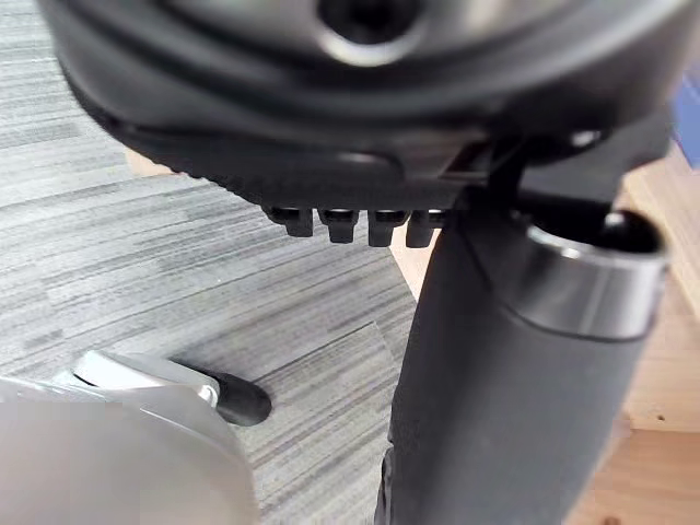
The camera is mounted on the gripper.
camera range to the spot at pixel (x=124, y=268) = 0.534 m
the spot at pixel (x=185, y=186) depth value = 0.597 m
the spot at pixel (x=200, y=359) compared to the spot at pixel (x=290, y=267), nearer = the spot at pixel (x=200, y=359)
